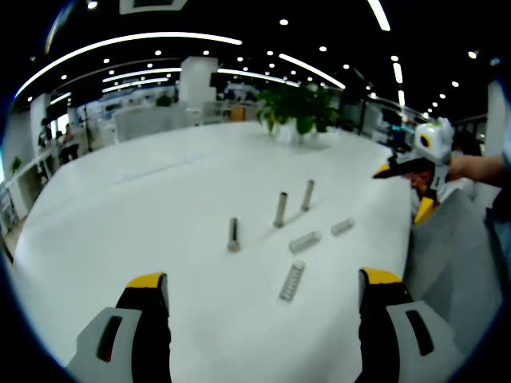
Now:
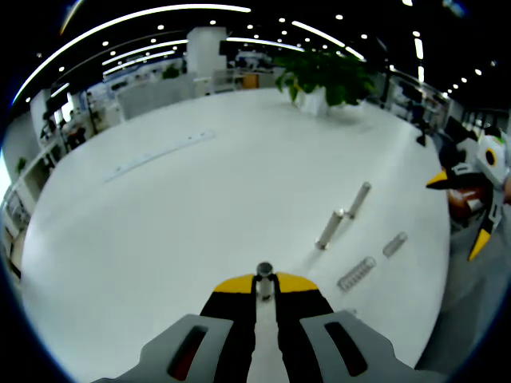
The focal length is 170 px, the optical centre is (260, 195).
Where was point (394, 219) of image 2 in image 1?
[345, 212]
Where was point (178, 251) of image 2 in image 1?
[174, 226]
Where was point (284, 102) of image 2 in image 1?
[263, 133]
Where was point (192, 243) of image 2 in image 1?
[185, 222]
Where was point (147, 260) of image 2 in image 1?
[149, 232]
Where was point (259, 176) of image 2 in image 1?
[236, 184]
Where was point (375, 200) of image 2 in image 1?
[329, 200]
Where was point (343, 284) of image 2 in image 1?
[293, 248]
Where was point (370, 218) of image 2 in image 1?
[321, 210]
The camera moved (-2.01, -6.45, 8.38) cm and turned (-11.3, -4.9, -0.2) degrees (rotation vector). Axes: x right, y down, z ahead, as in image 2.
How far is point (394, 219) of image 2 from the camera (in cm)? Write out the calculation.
Same point in image 1: (345, 212)
Lens distortion: too large to triangulate
Estimated depth: about 21.2 cm
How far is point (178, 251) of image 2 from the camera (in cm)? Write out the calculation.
Same point in image 1: (174, 226)
Lens distortion: too large to triangulate
Estimated depth: about 17.0 cm
